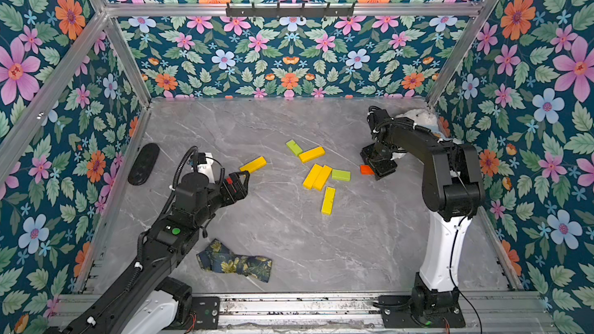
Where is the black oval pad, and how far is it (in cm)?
(146, 155), 101.9 cm
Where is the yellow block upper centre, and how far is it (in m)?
(317, 152), 1.056 m
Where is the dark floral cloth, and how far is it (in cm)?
(216, 256), 80.7 cm
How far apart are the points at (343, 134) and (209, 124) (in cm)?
51.3
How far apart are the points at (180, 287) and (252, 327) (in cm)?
21.7
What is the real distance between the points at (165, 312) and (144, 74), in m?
0.865
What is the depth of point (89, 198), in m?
0.916
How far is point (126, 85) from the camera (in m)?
1.143
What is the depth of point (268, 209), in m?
0.933
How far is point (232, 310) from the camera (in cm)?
76.3
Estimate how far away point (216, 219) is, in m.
0.916
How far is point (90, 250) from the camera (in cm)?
90.1
